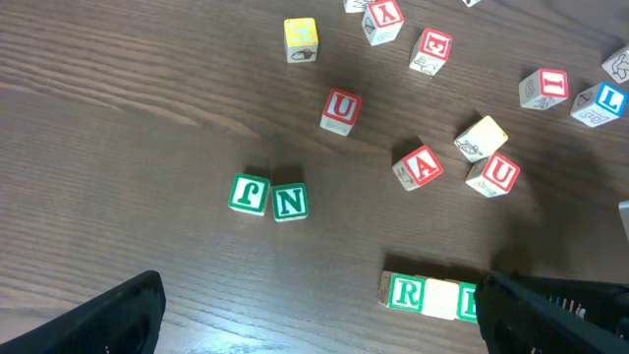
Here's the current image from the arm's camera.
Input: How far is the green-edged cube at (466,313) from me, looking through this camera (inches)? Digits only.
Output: 10.6
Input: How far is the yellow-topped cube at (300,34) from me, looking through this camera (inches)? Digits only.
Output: 12.0
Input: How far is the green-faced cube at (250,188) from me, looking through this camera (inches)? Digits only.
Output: 10.7
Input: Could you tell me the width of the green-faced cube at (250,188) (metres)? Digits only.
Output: 0.030
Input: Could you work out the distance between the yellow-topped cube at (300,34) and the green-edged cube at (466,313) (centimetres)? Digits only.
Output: 29.2
